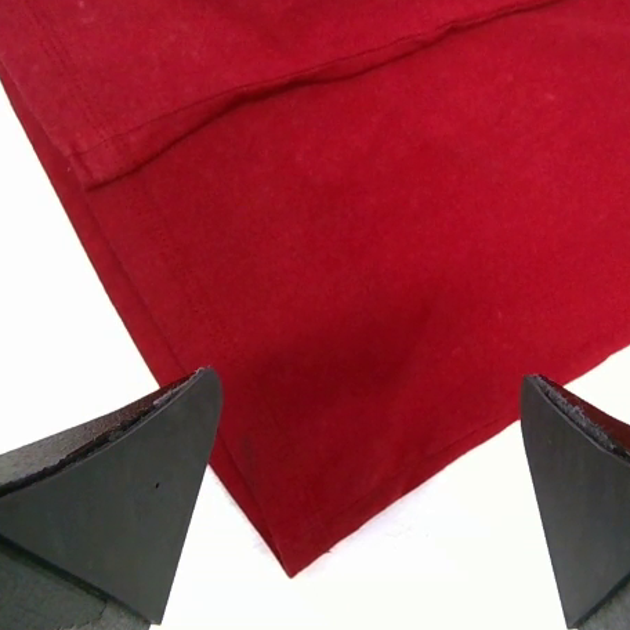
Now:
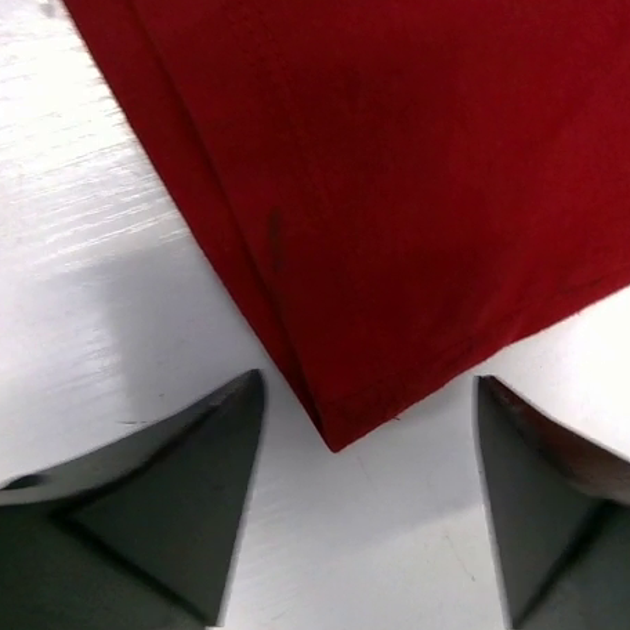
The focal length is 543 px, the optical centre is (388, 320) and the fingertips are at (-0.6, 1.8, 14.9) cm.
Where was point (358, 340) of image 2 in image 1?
[297, 501]
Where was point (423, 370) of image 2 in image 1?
[341, 518]
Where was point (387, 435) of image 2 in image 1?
[326, 563]
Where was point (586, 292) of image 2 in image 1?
[441, 457]
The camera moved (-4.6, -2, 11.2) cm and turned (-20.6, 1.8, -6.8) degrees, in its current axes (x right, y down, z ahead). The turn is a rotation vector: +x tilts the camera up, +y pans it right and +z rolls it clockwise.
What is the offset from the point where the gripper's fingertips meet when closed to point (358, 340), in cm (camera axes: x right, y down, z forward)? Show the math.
Same point in image 1: (297, 501)
Lens distortion: small
Corrected for the turn = (297, 501) rotated by (20.6, -1.8, 6.8) degrees = (275, 288)
Parallax in x = 275 - 358 = -83 px
Pixels from centre = 275 - 388 = -113 px
Depth = (focal length * move right - pixels from centre * move ahead) / parallax = (543 * (-4.6) - (-113) * 11.2) / (-83) = (-2497.8 - (-1265.6)) / (-83) = -1232.2 / (-83) = 14.8 cm
Right of the camera = (x - centre x) * depth / focal length = (358 - 388) * 14.8 / 543 = -0.8 cm
Down from the camera = (y - centre y) * depth / focal length = (340 - 320) * 14.8 / 543 = 0.5 cm
From the fingertips = (right, down, depth) - fingertips = (-0.8, 0.5, 14.8) - (-0.6, 1.8, 14.9) = (-0.2, -1.3, -0.1) cm
Between the fingers? maybe
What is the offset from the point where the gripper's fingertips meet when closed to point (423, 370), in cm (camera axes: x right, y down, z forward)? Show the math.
Same point in image 1: (341, 518)
Lens distortion: small
Corrected for the turn = (341, 518) rotated by (20.6, -1.8, 6.8) degrees = (316, 308)
Parallax in x = 316 - 423 = -107 px
Pixels from centre = 316 - 388 = -72 px
Depth = (focal length * move right - pixels from centre * move ahead) / parallax = (543 * (-4.6) - (-72) * 11.2) / (-107) = (-2497.8 - (-806.4)) / (-107) = -1691.4 / (-107) = 15.8 cm
Right of the camera = (x - centre x) * depth / focal length = (423 - 388) * 15.8 / 543 = 1.0 cm
Down from the camera = (y - centre y) * depth / focal length = (370 - 320) * 15.8 / 543 = 1.5 cm
From the fingertips = (right, down, depth) - fingertips = (1.0, 1.5, 15.8) - (-0.6, 1.8, 14.9) = (1.6, -0.3, 0.9) cm
Between the fingers? maybe
